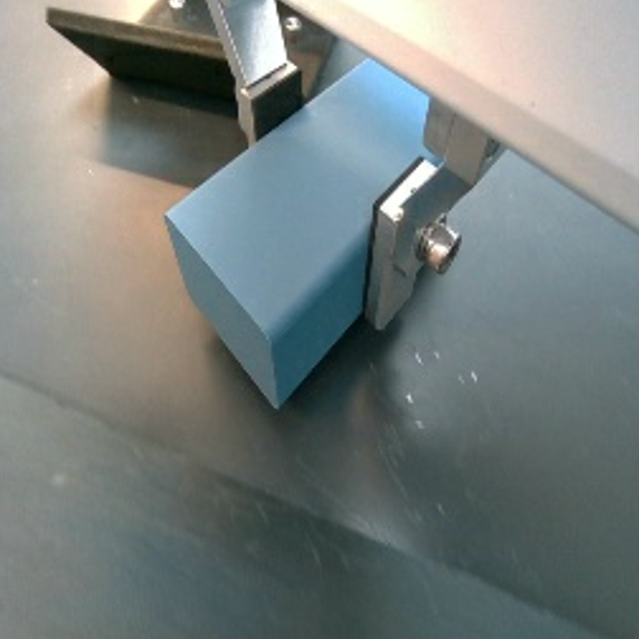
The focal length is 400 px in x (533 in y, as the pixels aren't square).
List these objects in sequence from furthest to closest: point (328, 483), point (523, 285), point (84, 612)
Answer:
1. point (523, 285)
2. point (328, 483)
3. point (84, 612)

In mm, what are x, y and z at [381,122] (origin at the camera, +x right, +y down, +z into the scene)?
(22, -52, 141)

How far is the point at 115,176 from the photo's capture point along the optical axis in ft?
0.608

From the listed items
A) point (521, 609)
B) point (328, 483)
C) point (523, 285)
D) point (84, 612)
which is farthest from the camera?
point (523, 285)

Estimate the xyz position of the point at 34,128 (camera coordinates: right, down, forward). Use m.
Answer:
(-0.150, -0.076, 0.203)

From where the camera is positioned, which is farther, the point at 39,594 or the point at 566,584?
the point at 566,584

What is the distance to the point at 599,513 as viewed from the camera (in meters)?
0.118

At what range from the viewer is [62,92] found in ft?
0.714

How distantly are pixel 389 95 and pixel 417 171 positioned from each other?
46mm

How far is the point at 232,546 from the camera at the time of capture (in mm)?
90

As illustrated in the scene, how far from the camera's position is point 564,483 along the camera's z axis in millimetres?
122

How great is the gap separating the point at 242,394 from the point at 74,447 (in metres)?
0.051

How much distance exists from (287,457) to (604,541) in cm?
9.4

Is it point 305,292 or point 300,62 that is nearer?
point 305,292

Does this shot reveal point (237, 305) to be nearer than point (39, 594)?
No

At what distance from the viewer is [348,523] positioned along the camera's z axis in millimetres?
117

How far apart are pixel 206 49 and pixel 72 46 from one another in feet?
0.438

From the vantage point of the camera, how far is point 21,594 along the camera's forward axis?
69 mm

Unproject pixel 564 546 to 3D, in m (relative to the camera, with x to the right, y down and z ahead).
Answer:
(0.070, 0.049, 0.114)

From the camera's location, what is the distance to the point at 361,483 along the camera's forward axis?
122mm

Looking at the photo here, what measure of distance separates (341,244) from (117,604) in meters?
0.082

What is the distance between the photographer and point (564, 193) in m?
0.180

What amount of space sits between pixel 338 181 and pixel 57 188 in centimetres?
14.2
